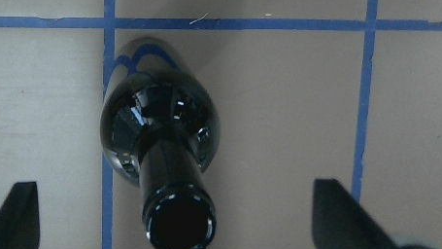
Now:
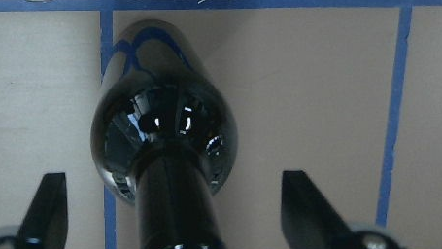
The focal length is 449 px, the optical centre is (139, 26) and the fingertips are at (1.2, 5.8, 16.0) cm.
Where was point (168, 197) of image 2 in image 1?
[163, 165]
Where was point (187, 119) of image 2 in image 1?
[180, 109]
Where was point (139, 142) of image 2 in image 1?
[139, 127]
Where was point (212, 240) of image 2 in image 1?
[202, 193]
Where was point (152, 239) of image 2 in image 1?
[151, 197]
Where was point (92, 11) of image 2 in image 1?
[97, 29]
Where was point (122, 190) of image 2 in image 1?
[127, 170]
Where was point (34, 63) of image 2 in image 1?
[44, 74]
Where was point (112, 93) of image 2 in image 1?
[116, 92]
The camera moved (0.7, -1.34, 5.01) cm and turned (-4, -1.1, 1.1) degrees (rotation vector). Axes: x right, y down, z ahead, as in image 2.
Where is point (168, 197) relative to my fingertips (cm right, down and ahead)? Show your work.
In image 1: (163, 165)
Lens distortion: small
Without the rotation = (163, 165) rotated by (4, 1.1, -1.1) degrees = (173, 131)
Parallax in y = 131 - 197 = -66 px
Pixels from centre = 131 - 26 = 105 px
Depth = (focal length * move down - pixels from centre * move ahead) / parallax = (449 * (-1.34) - 105 * 5.01) / (-66) = (-601.66 - 526.05) / (-66) = -1127.71 / (-66) = 17.1 cm
Right of the camera = (x - centre x) * depth / focal length = (168 - 139) * 17.1 / 449 = 1.1 cm
Down from the camera = (y - centre y) * depth / focal length = (197 - 26) * 17.1 / 449 = 6.5 cm
From the fingertips = (right, down, depth) - fingertips = (1.1, 6.5, 17.1) - (1.2, 5.8, 16.0) = (-0.1, 0.7, 1.1) cm
Between the fingers? maybe
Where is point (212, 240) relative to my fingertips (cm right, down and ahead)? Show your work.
In image 1: (202, 193)
Lens distortion: small
Without the rotation = (202, 193) rotated by (4, 1.1, -1.1) degrees = (212, 157)
Parallax in y = 157 - 240 = -83 px
Pixels from centre = 157 - 26 = 131 px
Depth = (focal length * move down - pixels from centre * move ahead) / parallax = (449 * (-1.34) - 131 * 5.01) / (-83) = (-601.66 - 656.31) / (-83) = -1257.97 / (-83) = 15.2 cm
Right of the camera = (x - centre x) * depth / focal length = (212 - 139) * 15.2 / 449 = 2.5 cm
Down from the camera = (y - centre y) * depth / focal length = (240 - 26) * 15.2 / 449 = 7.2 cm
From the fingertips = (right, down, depth) - fingertips = (2.5, 7.2, 15.2) - (1.2, 5.8, 16.0) = (1.3, 1.4, -0.8) cm
Between the fingers? maybe
